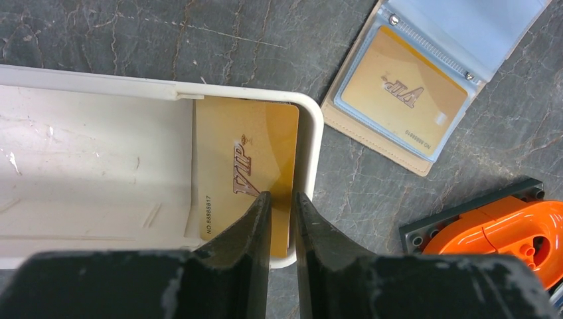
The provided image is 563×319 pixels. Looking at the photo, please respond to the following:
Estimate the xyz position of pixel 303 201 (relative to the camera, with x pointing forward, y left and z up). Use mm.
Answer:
(124, -8, -18)

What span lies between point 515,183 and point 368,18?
0.639 ft

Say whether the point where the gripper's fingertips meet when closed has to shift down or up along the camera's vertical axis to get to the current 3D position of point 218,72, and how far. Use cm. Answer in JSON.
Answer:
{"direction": "up", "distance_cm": 7.5}

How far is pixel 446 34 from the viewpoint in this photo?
0.187 metres

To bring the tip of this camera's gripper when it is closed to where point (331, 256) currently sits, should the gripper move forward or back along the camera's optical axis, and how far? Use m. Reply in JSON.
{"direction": "back", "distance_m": 0.080}

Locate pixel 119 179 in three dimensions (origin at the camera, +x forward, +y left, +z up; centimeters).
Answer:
(19.1, 11.1, -1.2)

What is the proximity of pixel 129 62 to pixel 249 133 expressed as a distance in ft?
0.316

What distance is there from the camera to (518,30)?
193mm

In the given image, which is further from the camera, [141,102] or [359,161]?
[359,161]

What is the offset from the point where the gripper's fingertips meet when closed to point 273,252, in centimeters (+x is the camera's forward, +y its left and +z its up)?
(0.9, 0.5, -3.2)

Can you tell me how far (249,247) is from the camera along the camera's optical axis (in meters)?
0.078

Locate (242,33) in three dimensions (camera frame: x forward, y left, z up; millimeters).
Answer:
(178, 27, 79)

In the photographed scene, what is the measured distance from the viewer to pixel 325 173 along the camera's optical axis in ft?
0.711

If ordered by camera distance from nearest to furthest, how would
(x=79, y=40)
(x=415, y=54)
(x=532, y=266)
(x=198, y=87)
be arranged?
1. (x=198, y=87)
2. (x=79, y=40)
3. (x=415, y=54)
4. (x=532, y=266)

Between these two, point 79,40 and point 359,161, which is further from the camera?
point 359,161

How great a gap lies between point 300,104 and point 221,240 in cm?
7.8

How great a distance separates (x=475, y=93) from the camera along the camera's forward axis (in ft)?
0.683

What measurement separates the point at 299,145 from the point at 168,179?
0.101 meters

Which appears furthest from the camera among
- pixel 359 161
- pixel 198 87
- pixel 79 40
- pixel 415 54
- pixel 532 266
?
pixel 532 266

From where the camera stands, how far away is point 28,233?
0.516 ft

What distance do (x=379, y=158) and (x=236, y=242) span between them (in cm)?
16.4

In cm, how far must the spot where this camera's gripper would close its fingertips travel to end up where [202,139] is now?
5.1

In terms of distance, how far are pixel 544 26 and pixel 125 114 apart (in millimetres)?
297

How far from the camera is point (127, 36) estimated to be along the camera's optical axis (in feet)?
0.555

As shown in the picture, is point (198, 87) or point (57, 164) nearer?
point (198, 87)

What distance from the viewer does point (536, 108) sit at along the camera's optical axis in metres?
0.227

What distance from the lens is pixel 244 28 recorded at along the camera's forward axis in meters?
0.177
